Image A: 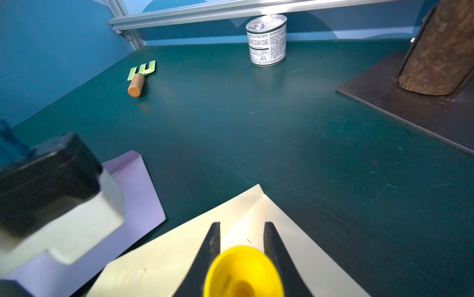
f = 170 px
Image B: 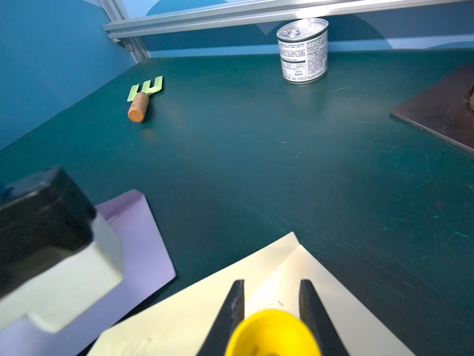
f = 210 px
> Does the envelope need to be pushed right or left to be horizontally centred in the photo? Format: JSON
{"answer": "right"}
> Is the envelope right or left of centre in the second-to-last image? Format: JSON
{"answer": "left"}
